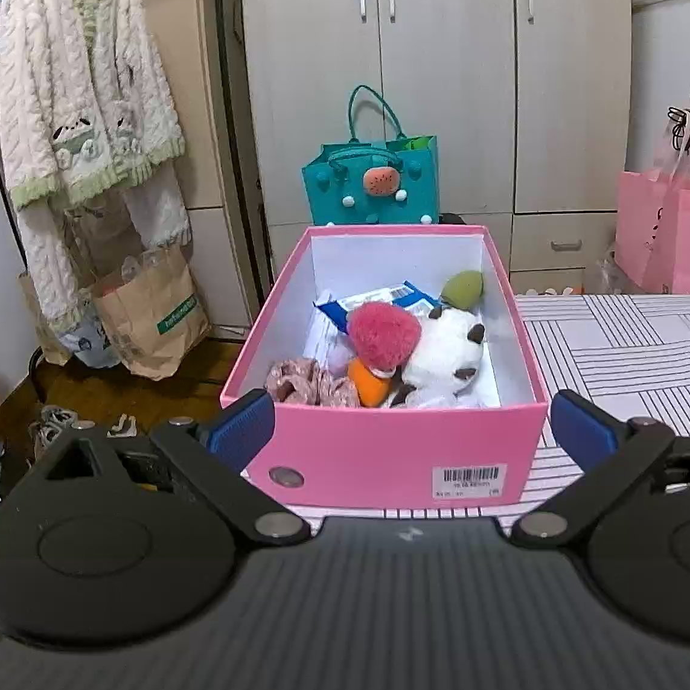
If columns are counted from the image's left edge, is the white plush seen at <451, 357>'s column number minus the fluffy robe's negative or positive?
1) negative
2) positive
2)
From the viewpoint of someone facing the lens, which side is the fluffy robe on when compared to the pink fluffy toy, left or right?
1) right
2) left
1)
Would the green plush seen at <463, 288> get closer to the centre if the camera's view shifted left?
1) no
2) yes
1)
